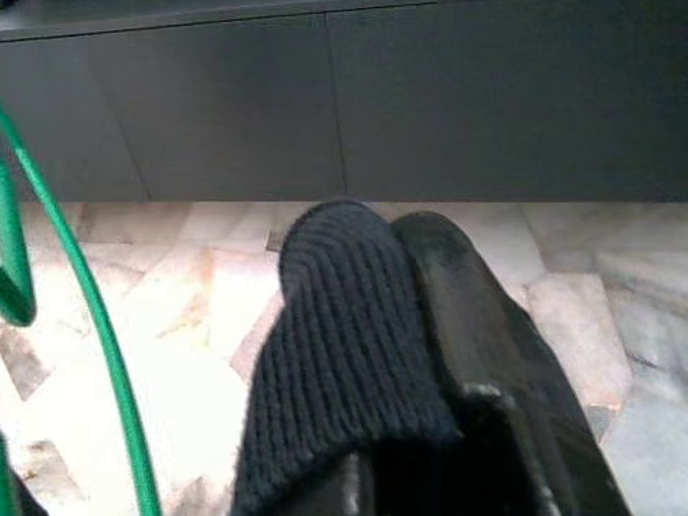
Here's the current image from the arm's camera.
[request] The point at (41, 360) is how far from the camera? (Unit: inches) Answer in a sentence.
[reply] The range from the camera to the point at (41, 360) is 40.4 in.
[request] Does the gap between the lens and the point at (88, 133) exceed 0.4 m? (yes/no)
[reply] Yes.
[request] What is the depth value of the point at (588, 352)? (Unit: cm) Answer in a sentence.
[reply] The estimated depth of the point at (588, 352) from the camera is 92.7 cm.
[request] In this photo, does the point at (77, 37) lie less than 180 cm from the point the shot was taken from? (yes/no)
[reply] Yes.
